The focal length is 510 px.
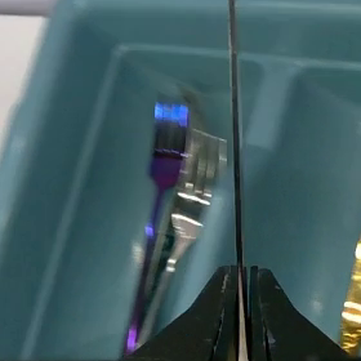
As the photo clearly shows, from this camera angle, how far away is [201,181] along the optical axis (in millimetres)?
316

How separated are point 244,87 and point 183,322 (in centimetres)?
21.3

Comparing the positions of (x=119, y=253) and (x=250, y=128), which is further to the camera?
(x=119, y=253)

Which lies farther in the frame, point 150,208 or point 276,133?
point 150,208

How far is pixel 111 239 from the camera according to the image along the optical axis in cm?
34.1

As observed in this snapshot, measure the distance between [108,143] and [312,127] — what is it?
131 mm

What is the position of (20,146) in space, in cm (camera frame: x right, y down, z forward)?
(-8.9, -1.9, 29.7)

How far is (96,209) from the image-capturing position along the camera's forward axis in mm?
335

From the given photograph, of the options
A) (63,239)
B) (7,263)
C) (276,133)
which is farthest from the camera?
(63,239)

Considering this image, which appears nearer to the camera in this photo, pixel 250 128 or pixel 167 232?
pixel 250 128

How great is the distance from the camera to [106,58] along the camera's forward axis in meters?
0.325

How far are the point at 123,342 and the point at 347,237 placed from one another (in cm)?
15.7

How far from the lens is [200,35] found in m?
0.281

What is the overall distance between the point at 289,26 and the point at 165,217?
14.4 cm

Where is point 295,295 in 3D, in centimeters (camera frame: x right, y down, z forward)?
(6.5, 6.5, 27.7)

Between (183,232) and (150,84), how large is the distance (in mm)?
100

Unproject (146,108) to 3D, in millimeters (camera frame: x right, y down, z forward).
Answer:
(-22, -47, 344)

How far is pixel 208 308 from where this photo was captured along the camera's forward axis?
107mm

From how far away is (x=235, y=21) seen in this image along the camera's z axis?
25.5cm

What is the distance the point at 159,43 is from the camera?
11.98 inches

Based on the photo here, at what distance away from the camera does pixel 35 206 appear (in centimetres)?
30.4

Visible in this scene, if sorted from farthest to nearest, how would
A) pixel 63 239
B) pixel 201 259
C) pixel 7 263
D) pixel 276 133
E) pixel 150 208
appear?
1. pixel 150 208
2. pixel 63 239
3. pixel 7 263
4. pixel 276 133
5. pixel 201 259

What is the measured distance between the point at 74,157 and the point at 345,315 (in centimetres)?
18.5
